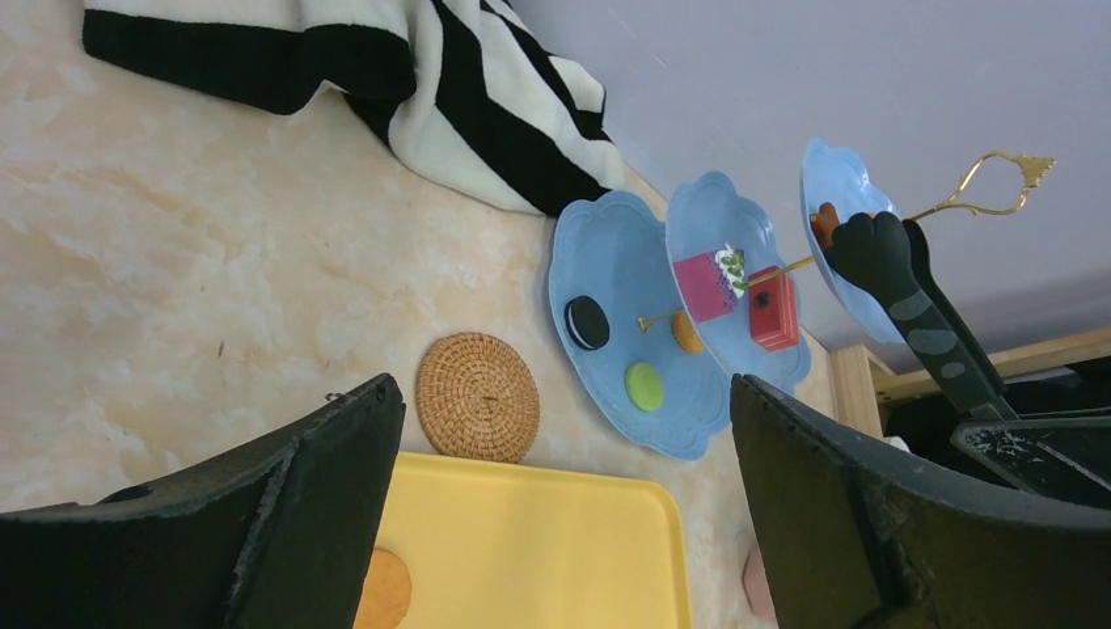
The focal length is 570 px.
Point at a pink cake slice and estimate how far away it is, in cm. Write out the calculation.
Location: (704, 285)
Opposite edges: (695, 255), (716, 316)
Apparent size = √((716 − 695)² + (316 − 255)²) = 65 px
True size ≈ 4.7 cm
Depth = focal length × true size / apparent size = 570 × 4.7 / 65 = 41.2 cm
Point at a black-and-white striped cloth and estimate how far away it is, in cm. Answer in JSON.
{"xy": [484, 108], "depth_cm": 42.0}
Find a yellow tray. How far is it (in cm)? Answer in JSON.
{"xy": [537, 549], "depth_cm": 37.2}
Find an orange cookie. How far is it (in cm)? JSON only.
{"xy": [387, 586], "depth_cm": 29.2}
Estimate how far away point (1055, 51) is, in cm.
50.9
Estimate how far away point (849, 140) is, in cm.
61.2
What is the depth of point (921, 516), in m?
0.069
